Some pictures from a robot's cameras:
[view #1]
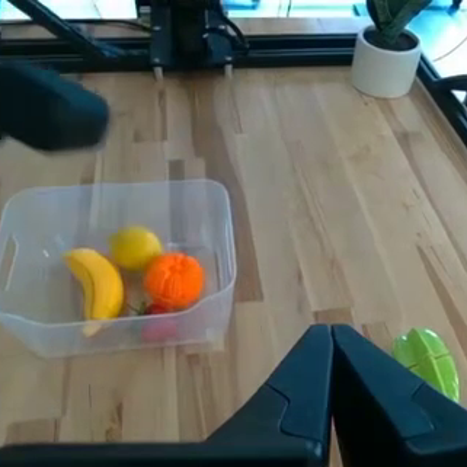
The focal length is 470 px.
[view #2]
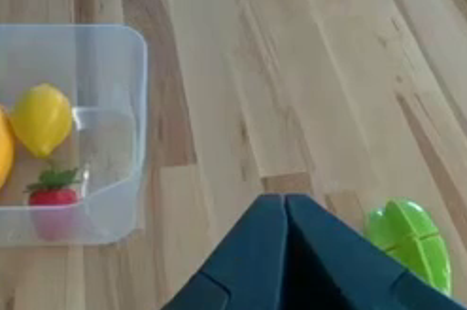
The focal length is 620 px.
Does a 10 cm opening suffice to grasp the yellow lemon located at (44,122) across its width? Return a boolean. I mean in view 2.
true
